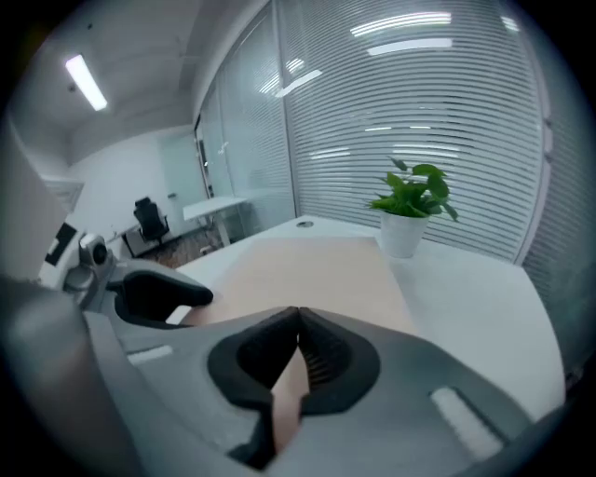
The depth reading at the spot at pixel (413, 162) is 36.3 cm.
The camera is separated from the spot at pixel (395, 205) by 24.5 cm.
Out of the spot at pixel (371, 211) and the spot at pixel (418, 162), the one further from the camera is the spot at pixel (371, 211).
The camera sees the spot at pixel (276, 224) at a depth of 114.0 cm.
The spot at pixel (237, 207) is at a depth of 170.2 cm.
